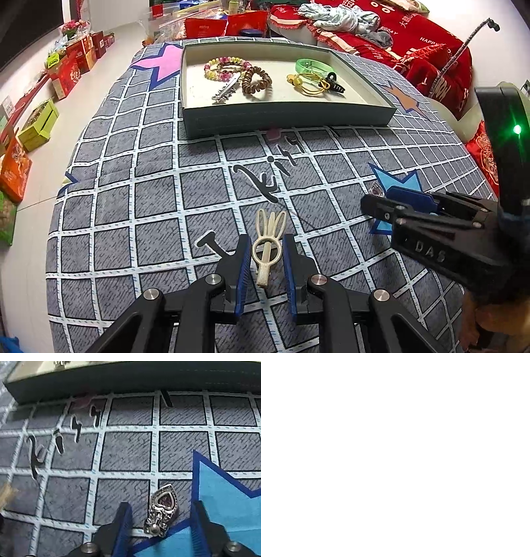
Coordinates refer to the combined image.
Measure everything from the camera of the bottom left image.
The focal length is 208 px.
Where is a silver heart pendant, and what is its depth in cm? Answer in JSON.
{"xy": [161, 513], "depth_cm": 12.4}
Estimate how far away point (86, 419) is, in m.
0.171
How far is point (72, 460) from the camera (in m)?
0.151
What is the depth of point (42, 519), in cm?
13.0
